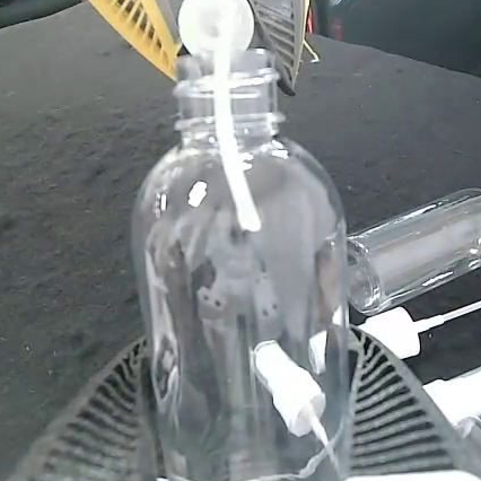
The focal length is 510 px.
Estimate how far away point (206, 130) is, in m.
0.13
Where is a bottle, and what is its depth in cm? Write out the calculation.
Pixel: (423, 247)
Edge pixels: (419, 206), (450, 279)
Apparent span = √((450 - 419)² + (279 - 206)²) = 79 px
Physical span ≈ 4.2 cm
Depth = focal length · physical span / apparent span = 510 · 4.2 / 79 = 27.1 cm
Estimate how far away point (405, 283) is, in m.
0.25
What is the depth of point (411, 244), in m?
0.25
